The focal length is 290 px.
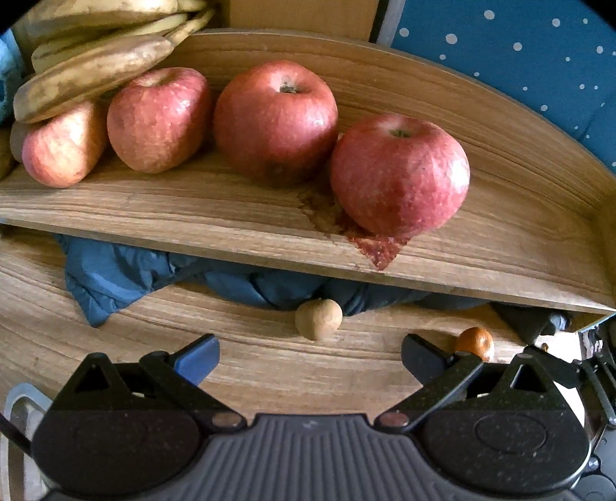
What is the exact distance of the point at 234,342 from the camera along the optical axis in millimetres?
180

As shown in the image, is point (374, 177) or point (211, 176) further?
point (211, 176)

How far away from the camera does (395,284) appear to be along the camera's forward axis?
149 mm

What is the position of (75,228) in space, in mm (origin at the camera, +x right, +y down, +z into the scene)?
(-145, -24, 130)

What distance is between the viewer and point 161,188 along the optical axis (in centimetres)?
14.7

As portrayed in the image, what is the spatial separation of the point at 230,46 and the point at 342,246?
13.9 centimetres

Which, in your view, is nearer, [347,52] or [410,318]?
[347,52]

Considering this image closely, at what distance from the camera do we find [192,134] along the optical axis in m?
0.131

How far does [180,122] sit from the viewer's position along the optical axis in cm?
12.0

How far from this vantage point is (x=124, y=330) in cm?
17.1

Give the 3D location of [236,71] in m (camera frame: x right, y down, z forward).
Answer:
(-0.046, -0.119, 0.141)

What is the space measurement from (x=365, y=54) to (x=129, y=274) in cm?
20.3

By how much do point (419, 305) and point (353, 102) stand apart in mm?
152

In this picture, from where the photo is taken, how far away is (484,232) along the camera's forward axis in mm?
163

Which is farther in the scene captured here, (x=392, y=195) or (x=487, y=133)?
(x=487, y=133)

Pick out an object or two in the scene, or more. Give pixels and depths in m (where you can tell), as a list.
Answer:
- metal tray (19, 405)
- small brown fruit (318, 319): 0.173 m
- orange (476, 343): 0.174 m

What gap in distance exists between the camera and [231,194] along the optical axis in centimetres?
15.0

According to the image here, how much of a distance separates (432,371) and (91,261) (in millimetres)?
205
